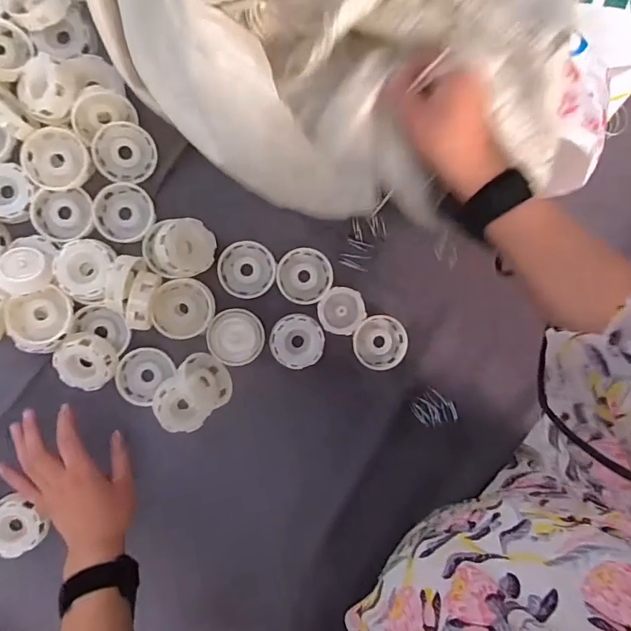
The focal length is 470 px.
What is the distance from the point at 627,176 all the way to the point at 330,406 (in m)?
0.470

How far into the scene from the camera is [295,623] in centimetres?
57.0

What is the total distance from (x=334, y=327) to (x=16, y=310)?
33.0 cm

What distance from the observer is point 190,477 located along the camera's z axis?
595 millimetres

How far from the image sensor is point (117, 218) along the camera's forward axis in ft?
1.663

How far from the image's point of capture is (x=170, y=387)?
0.496m

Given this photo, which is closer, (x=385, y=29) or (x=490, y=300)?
(x=385, y=29)

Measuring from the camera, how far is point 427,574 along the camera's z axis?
1.053 feet

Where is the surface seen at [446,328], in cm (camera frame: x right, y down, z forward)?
(15.3, 1.4, 55.4)

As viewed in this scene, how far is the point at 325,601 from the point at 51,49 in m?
0.681

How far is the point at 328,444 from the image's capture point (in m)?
0.599

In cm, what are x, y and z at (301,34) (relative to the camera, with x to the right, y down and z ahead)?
(-1.2, -25.0, 41.2)

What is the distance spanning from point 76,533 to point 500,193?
47.8 cm

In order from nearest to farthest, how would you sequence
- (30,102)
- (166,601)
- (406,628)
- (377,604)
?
(406,628) → (377,604) → (30,102) → (166,601)

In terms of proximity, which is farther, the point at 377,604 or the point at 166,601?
the point at 166,601

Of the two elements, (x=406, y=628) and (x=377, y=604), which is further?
(x=377, y=604)

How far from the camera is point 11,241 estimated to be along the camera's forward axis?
19.37 inches

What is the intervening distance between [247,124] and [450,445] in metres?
0.426

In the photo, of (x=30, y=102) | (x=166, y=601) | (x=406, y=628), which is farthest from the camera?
(x=166, y=601)

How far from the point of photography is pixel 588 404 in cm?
36.2

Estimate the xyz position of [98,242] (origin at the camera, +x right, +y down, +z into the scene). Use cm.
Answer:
(-22.2, -7.5, 48.2)

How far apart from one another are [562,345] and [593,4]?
343 millimetres

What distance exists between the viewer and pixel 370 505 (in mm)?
583
